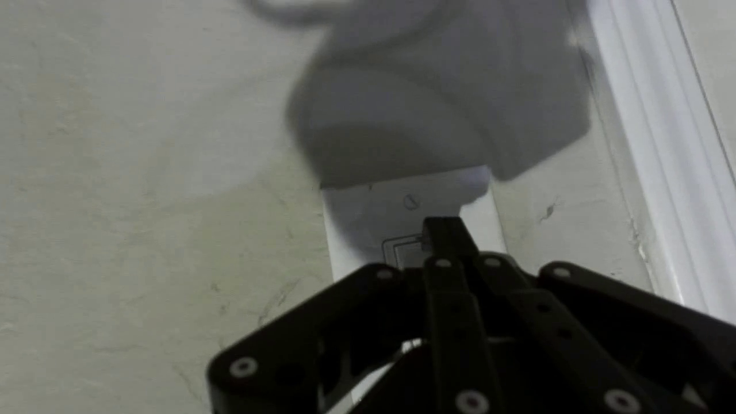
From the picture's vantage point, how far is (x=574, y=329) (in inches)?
3.57

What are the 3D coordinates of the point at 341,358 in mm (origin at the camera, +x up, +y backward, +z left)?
(-37, -104, 7)

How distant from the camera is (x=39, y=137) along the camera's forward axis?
0.602 feet

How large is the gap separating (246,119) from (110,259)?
0.084m

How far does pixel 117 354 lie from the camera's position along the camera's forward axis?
0.556 feet

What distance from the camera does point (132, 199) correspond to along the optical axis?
0.183 meters

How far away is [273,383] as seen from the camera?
85 mm

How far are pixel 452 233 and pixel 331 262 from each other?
0.060 metres

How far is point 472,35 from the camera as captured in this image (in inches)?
8.61

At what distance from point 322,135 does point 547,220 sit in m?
0.115

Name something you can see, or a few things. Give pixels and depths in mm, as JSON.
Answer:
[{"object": "plate", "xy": [374, 213], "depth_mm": 191}]

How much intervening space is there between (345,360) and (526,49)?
19.0 cm

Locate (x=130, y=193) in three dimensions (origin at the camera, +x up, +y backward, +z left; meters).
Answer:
(0.007, -0.184, 0.105)

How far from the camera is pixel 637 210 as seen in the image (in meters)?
0.207

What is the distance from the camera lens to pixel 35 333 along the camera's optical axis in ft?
0.551
